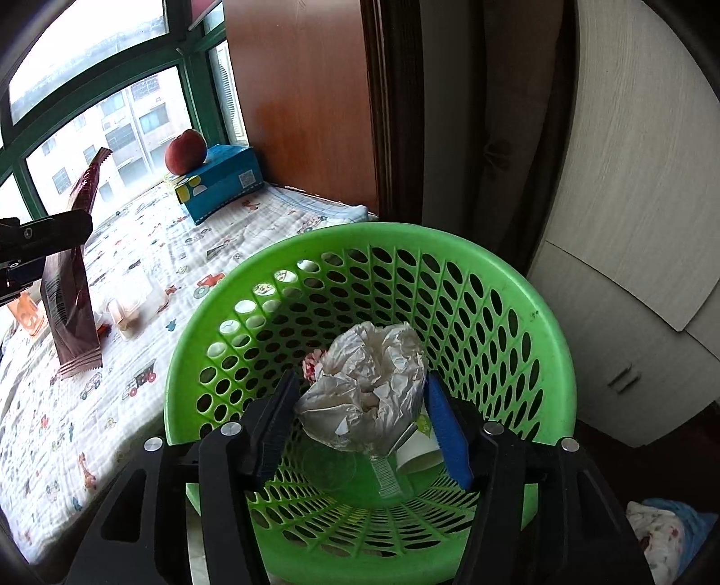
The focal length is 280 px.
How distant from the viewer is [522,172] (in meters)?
0.442

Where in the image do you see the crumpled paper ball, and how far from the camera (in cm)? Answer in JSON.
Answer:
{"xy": [369, 387], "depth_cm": 11.1}

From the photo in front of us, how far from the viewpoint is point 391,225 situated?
0.239 metres

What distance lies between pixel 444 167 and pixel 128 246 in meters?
0.654

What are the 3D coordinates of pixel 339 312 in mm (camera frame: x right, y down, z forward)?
(-21, 6, 298)

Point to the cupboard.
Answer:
(630, 225)

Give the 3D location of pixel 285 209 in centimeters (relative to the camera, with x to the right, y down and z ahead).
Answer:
(-11.0, -14.5, 39.0)

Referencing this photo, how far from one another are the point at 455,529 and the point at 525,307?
15.6 cm

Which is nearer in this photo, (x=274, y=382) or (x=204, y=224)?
(x=274, y=382)

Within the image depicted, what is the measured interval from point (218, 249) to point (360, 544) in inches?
14.50

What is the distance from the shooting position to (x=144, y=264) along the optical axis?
367 mm

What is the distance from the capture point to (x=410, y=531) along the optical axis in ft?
0.452

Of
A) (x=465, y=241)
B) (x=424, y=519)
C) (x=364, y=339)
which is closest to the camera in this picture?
(x=364, y=339)

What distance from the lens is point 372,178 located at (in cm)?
31.3

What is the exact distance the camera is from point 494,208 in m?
0.538

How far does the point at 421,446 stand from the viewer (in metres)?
0.270

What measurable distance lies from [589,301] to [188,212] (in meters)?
0.752

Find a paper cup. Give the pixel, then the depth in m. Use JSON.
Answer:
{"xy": [419, 454], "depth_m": 0.264}

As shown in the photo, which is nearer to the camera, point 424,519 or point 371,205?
point 424,519

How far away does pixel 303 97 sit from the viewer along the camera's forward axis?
0.929 feet
